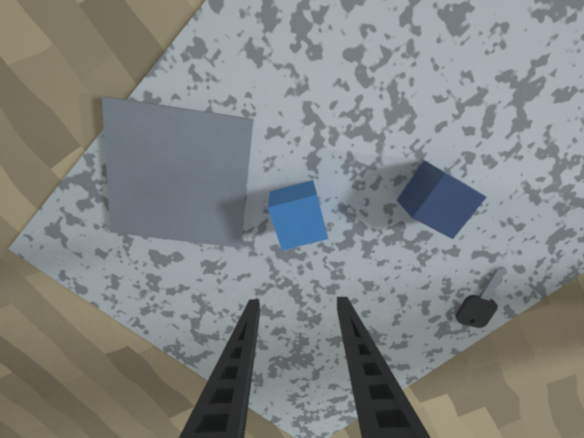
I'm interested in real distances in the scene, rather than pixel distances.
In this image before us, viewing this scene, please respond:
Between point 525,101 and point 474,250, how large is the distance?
10.1cm

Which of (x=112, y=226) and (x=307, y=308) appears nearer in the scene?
(x=112, y=226)

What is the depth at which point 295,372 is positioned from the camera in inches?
11.22

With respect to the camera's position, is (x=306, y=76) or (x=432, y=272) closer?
(x=306, y=76)

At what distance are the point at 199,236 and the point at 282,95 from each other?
105 mm

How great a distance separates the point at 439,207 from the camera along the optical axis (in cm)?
19.6

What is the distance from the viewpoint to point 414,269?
0.248 metres

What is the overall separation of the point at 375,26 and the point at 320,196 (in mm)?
101

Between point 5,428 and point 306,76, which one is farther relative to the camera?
point 5,428

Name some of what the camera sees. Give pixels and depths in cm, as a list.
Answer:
- key [481, 304]: 25.7 cm
- tile [176, 172]: 21.0 cm
- cube [439, 200]: 19.4 cm
- block [297, 215]: 19.7 cm

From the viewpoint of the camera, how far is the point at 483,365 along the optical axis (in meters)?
0.290

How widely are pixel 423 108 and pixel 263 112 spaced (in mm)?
95

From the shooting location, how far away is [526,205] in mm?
230

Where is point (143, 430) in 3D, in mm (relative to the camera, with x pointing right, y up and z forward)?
(-135, -193, 312)

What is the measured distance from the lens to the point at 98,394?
29.3cm

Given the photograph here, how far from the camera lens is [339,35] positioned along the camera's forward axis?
187 mm

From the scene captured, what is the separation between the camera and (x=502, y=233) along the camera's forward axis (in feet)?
0.779

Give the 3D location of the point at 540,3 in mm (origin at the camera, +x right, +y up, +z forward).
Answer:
(133, 116, 183)
